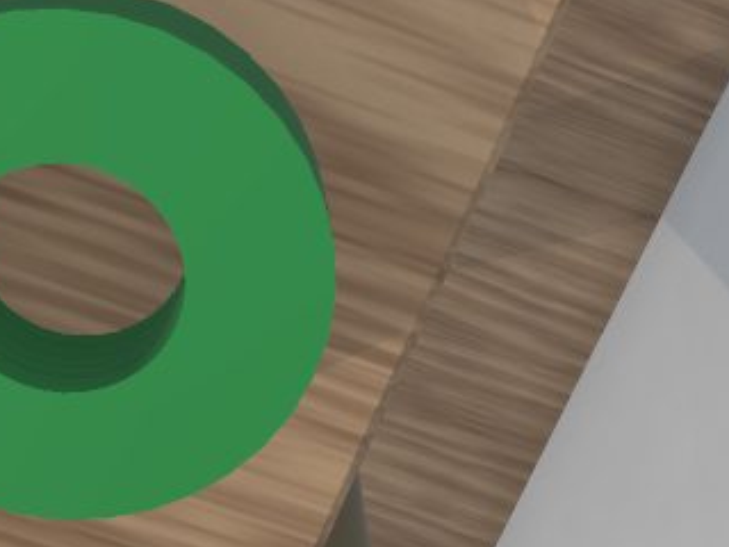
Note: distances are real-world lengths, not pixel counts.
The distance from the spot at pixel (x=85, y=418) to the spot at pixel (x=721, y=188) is 31.8in.
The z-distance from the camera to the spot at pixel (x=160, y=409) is 6.9in.
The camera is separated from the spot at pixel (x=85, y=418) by 6.9in.
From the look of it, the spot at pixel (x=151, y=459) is 7.0in from the camera.
